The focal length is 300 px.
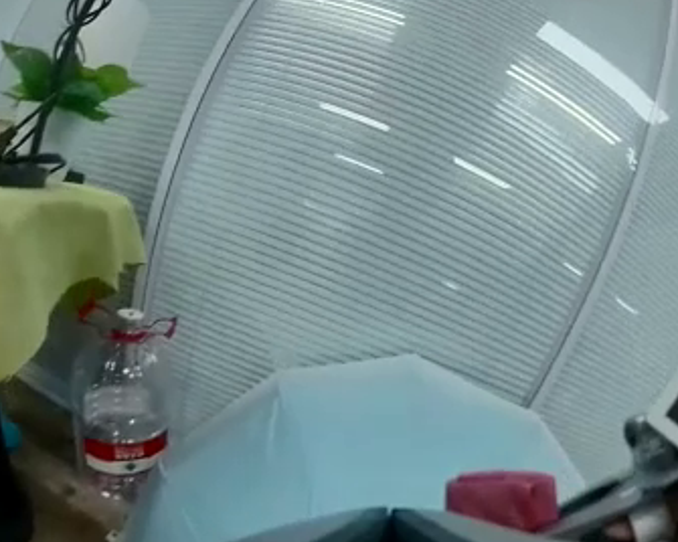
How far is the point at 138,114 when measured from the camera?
789mm

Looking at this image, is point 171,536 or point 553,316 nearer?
point 171,536

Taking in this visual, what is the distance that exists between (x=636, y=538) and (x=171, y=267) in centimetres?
96.2

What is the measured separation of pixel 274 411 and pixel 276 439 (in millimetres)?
54

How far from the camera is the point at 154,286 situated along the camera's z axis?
807 millimetres

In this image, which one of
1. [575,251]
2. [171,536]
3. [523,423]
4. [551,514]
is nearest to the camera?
[551,514]

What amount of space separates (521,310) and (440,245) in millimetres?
276

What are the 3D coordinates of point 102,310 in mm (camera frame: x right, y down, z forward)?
(-555, 62, 638)

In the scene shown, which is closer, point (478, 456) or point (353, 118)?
point (478, 456)

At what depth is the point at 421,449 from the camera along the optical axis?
1.187ft

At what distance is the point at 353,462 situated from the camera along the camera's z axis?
1.145 ft

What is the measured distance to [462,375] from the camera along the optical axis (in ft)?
2.396

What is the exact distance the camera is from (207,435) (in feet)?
1.468

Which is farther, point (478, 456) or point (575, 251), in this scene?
point (575, 251)

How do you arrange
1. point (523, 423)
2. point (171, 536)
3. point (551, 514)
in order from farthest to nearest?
1. point (523, 423)
2. point (171, 536)
3. point (551, 514)

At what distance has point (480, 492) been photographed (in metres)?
0.146

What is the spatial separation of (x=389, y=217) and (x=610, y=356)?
77.0 centimetres

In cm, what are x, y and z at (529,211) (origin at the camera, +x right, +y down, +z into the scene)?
(46.7, -17.2, 69.9)

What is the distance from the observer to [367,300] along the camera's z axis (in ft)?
2.462

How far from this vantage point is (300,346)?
0.774 metres

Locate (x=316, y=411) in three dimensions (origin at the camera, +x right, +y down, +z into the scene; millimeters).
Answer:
(-38, 213, 434)

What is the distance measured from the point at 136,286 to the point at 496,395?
104.8 centimetres

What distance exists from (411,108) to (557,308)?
2.071 feet
